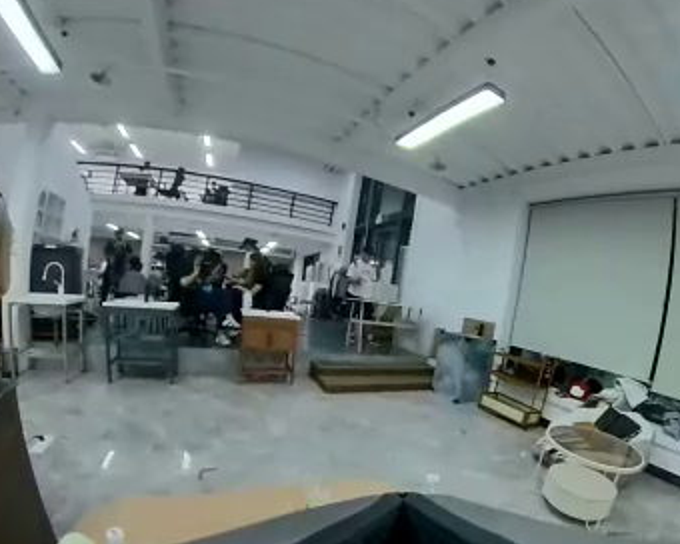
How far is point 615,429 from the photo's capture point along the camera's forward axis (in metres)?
1.54

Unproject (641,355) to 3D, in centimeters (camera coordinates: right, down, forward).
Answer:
(272.4, 60.3, 185.9)

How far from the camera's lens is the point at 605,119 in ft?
6.29

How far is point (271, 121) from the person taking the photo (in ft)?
11.37

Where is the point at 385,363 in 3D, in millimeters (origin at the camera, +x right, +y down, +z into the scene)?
(552, 1139, 3658)

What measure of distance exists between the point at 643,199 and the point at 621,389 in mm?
1893

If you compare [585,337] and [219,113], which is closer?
[585,337]

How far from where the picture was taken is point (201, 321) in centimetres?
377.9

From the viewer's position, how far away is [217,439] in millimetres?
1872

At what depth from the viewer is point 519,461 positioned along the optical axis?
5.645 feet

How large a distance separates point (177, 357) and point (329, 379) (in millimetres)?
1712

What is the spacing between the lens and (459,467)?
1663mm

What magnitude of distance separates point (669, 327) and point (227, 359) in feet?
14.85

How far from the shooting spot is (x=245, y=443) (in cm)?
186.8

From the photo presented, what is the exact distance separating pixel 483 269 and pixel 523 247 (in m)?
0.62

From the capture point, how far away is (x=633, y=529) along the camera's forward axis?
2.608 feet

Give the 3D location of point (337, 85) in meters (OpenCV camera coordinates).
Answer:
(-0.072, -1.681, 2.661)

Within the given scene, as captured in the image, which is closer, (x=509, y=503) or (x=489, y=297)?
(x=509, y=503)

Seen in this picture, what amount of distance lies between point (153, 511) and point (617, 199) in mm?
4053

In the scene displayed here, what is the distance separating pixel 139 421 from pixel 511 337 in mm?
3968

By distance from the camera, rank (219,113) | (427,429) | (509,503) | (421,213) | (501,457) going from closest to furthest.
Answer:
(509,503) < (501,457) < (427,429) < (219,113) < (421,213)

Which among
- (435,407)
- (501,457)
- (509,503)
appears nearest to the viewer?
(509,503)

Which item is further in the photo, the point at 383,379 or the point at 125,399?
the point at 383,379
